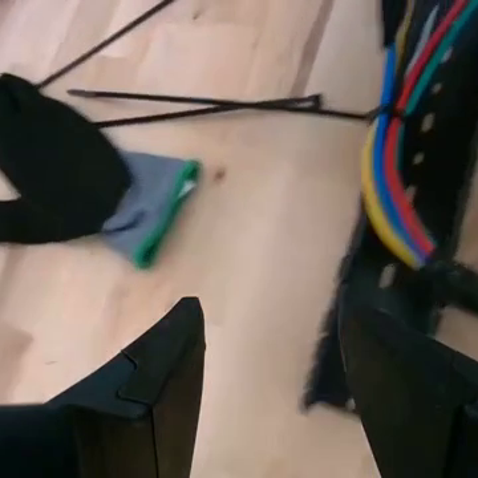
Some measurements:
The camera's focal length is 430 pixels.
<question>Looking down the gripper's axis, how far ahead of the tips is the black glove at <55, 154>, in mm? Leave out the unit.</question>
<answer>221</answer>
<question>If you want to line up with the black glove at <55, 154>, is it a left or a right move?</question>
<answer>left</answer>
